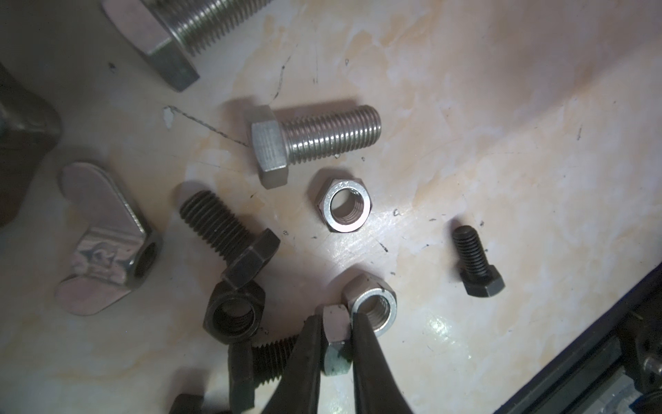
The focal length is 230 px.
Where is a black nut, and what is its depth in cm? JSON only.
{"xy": [235, 308], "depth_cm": 9.5}
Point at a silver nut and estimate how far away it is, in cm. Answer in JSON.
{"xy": [369, 295], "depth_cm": 10.1}
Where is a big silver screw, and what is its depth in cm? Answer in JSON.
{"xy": [307, 138], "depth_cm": 7.9}
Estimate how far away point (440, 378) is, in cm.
13.8
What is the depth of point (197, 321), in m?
0.095
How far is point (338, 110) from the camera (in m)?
0.097
